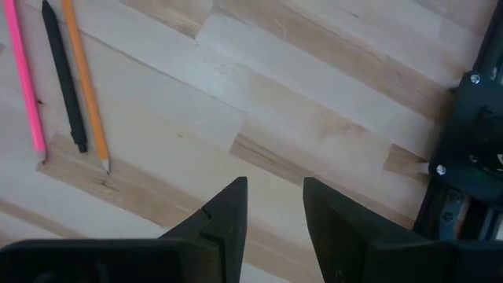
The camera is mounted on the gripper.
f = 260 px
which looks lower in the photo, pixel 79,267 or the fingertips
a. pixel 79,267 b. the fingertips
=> a. pixel 79,267
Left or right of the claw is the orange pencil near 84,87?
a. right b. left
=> b. left
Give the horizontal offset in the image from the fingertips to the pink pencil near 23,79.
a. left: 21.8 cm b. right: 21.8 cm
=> a. left: 21.8 cm
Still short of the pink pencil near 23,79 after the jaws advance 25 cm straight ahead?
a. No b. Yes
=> a. No
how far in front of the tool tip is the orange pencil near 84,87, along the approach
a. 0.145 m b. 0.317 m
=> a. 0.145 m
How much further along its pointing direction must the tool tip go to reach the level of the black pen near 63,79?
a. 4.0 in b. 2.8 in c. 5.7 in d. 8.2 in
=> c. 5.7 in
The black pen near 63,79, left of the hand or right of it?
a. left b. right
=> a. left
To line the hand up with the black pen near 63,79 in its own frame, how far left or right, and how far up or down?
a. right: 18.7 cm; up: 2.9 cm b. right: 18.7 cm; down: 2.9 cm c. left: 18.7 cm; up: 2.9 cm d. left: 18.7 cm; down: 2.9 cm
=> c. left: 18.7 cm; up: 2.9 cm
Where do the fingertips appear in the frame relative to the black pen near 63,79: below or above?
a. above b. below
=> b. below
